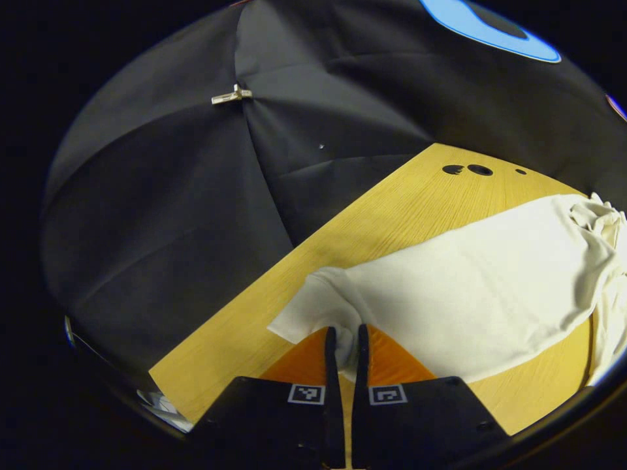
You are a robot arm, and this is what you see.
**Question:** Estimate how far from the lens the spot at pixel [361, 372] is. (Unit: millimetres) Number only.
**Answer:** 82

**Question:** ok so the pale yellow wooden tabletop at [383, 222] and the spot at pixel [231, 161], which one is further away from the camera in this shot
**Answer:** spot at pixel [231, 161]

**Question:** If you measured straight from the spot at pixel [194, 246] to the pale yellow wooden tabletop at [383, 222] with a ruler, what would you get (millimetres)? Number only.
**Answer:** 481

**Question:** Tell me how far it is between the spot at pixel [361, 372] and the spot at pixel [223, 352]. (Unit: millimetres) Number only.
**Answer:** 139

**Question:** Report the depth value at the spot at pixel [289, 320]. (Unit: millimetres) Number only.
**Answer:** 165

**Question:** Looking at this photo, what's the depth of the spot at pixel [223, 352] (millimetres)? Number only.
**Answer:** 154

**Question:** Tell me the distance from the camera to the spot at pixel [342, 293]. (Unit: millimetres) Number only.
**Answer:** 171

